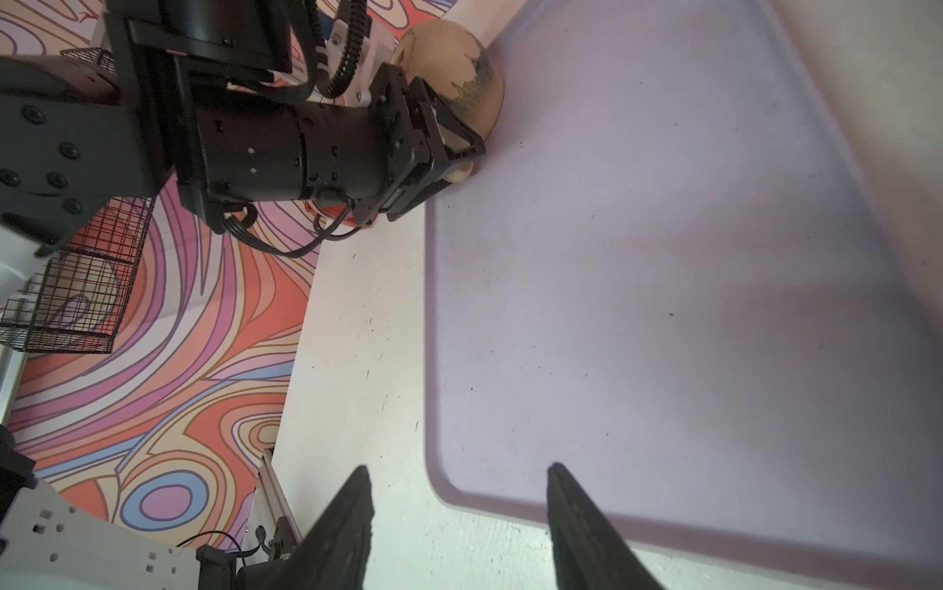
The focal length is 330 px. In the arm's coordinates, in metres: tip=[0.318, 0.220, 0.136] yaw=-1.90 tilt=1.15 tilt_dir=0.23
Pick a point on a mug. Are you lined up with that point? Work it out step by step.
Mug: at (451, 67)
Going straight down, the gripper lands at: (626, 466)
Gap right in the picture ≈ -0.047 m
Gap up in the picture ≈ 0.268 m
Picture right, in the arm's axes = (cos(yaw), sin(yaw)) = (cos(-1.90), sin(-1.90)) = (-0.323, -0.946)
Picture up, in the arm's axes = (-sin(yaw), cos(yaw)) = (0.946, -0.323)
Move = gap right * picture right + gap up * picture up = -0.047 * (-0.323, -0.946) + 0.268 * (0.946, -0.323) = (0.269, -0.042) m
Goal = tip + move = (0.318, 0.220) + (0.269, -0.042) = (0.587, 0.178) m
Length of the move = sqrt(0.269^2 + (-0.042)^2) = 0.272 m
Lined up (within 0.02 m)? 0.272 >= 0.02, so no
